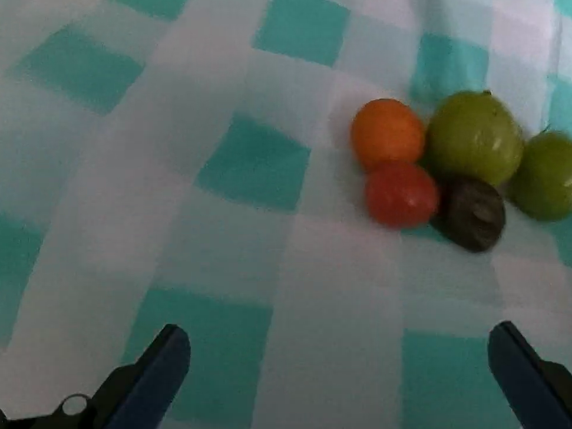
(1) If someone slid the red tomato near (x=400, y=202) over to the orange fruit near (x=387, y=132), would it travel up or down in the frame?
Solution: up
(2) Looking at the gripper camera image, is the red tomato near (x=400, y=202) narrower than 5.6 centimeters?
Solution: yep
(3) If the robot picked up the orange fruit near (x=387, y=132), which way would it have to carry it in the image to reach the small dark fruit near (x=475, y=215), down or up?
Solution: down
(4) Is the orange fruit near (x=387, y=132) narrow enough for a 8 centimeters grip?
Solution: yep
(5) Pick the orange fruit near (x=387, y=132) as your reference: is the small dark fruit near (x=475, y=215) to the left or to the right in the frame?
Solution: right
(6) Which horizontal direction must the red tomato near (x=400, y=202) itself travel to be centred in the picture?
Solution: left
